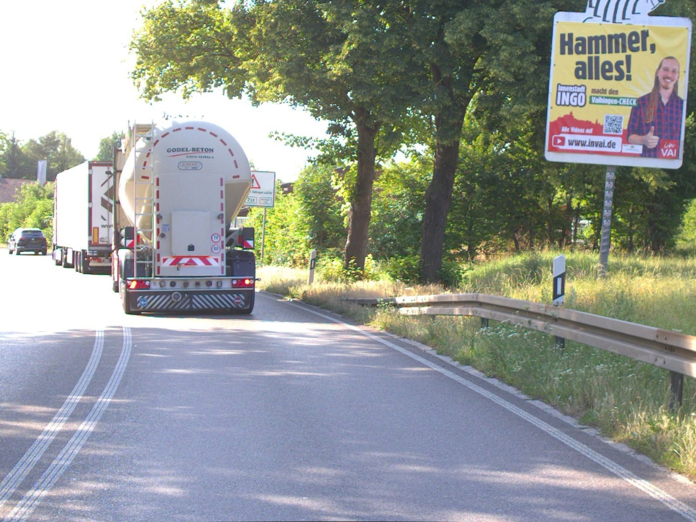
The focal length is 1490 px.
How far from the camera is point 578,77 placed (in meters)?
27.6

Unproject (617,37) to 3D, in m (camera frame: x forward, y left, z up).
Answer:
(27.46, -4.96, 4.08)

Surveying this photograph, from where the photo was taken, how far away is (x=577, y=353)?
15910mm

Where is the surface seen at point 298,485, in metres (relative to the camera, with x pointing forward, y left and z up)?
(9.26, 0.31, -1.39)

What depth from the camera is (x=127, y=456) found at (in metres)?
10.3

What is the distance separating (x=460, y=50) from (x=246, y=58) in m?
6.96

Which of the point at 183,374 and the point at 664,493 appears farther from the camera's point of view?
the point at 183,374

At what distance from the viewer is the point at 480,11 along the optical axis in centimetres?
2913

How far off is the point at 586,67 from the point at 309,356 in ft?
35.2

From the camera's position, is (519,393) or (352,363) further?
(352,363)

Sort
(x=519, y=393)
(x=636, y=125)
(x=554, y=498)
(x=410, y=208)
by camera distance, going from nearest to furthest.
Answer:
(x=554, y=498) → (x=519, y=393) → (x=636, y=125) → (x=410, y=208)

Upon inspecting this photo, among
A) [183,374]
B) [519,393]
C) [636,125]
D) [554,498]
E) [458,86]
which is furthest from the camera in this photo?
[458,86]

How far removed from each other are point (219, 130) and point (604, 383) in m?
16.2

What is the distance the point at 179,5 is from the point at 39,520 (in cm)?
2687

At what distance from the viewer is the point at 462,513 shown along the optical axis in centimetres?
844

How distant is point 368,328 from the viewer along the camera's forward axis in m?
24.9

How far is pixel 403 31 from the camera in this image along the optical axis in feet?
99.5

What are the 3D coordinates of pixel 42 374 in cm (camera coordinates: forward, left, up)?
(1653, 340, -125)

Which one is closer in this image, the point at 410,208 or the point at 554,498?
the point at 554,498

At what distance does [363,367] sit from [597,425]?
5766mm

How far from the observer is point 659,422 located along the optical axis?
11.3 metres

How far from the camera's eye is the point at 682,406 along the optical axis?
460 inches

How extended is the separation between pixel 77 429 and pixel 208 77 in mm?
21413
